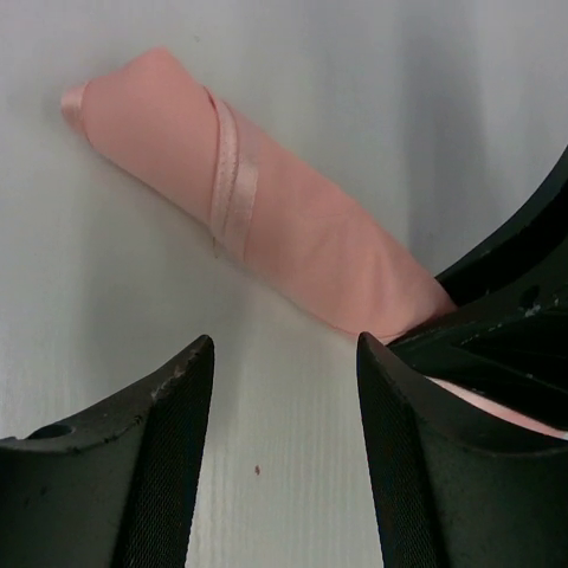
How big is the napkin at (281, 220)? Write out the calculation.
Real size: about 15.4 cm
Opposite edges: (101, 77), (415, 326)
Size in the image = sqrt((415 - 101)^2 + (326 - 77)^2) = 401 px
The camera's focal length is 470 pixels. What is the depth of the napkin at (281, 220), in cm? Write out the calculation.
Distance = focal length * real size / size in the image = 470 * 15.4 / 401 = 18.0 cm
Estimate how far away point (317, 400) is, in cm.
21.2
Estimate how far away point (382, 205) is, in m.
0.238
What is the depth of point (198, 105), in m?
0.164
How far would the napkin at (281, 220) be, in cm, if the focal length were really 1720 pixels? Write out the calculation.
Distance = focal length * real size / size in the image = 1720 * 15.4 / 401 = 66.1 cm
